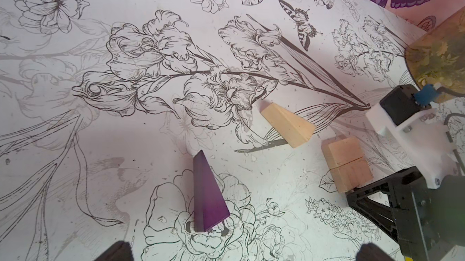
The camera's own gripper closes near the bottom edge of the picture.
Looking down the gripper's axis, the fingertips are behind the tan rectangular block located at 341,151 by 19.8 centimeters.
To line the gripper up with the tan rectangular block located at 341,151, it needs to move 12.6 centimeters to the right.
